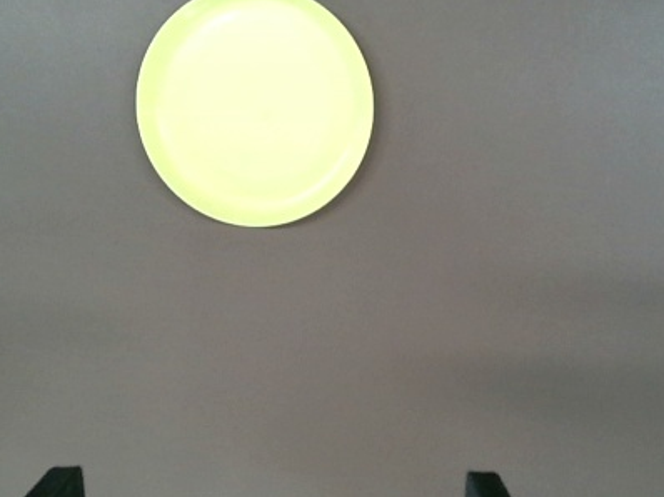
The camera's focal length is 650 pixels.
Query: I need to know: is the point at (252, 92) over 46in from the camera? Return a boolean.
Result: False
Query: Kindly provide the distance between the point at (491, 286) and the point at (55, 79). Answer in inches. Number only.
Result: 15.4
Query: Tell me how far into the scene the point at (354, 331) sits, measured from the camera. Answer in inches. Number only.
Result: 21.6
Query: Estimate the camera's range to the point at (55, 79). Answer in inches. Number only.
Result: 20.3
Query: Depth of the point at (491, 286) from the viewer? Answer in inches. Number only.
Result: 21.1
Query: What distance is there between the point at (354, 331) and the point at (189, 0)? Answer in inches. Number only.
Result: 11.7
